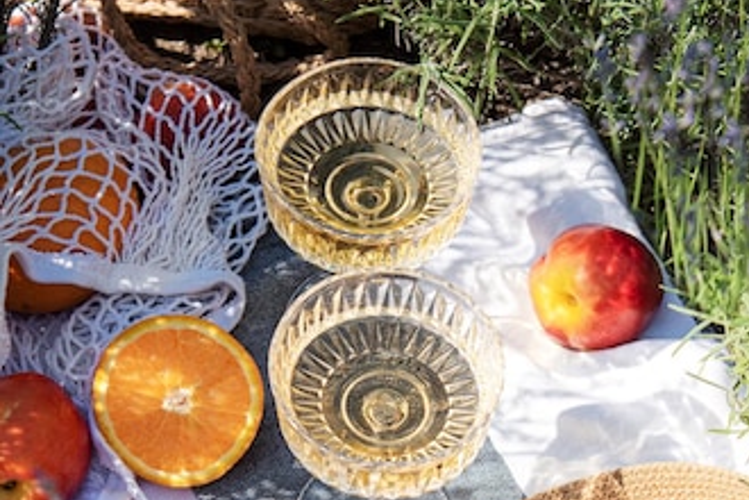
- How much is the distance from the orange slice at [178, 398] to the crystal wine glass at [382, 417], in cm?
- Best guess: 9.9 cm.
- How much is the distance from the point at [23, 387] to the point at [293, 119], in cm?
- Best guess: 17.6 cm.
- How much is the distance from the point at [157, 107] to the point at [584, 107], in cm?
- Best guess: 20.6 cm.
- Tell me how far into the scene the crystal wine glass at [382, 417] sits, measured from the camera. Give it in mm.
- About 1196 mm from the camera.
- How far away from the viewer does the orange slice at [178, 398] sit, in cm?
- It's 122.9 cm away.
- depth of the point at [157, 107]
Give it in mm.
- Maybe 1314 mm.
